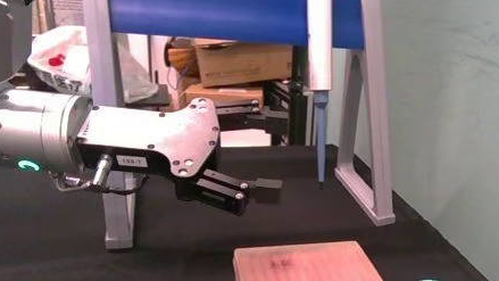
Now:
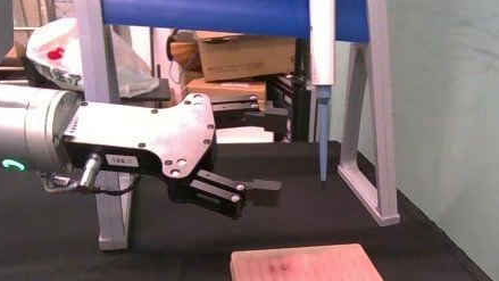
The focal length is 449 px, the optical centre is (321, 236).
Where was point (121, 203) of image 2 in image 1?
[126, 203]
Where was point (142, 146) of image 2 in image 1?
[151, 147]
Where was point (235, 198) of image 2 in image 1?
[240, 195]
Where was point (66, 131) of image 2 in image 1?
[79, 133]
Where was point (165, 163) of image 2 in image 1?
[173, 163]
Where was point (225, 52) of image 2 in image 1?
[222, 59]
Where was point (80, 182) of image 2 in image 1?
[92, 181]
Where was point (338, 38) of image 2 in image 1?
[334, 45]
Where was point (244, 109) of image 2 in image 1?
[246, 113]
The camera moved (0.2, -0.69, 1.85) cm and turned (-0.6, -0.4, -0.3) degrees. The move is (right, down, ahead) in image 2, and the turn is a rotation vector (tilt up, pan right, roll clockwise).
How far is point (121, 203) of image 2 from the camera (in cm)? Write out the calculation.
Match in image 1: (126, 203)
Lens distortion: small
With the camera's turn undone = (126, 203) rotated by (0.6, 0.4, 0.3) degrees = (130, 197)
Shift in x = 130 − 121 = 9 px, too small to triangulate
Estimated depth ≈ 44.2 cm
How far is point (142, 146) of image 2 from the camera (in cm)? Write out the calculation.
Match in image 1: (151, 147)
Lens distortion: small
With the camera's turn undone = (151, 147) rotated by (0.6, 0.4, 0.3) degrees = (155, 141)
Shift in x = 155 − 142 = 13 px
Pixels from centre = 155 − 321 = -166 px
Depth = (focal length × move right − pixels from centre × move ahead) / shift = (449 × 0.2 − (-166) × 1.85) / 13 = (89.8 − (-307.1)) / 13 = 396.9 / 13 = 30.5 cm
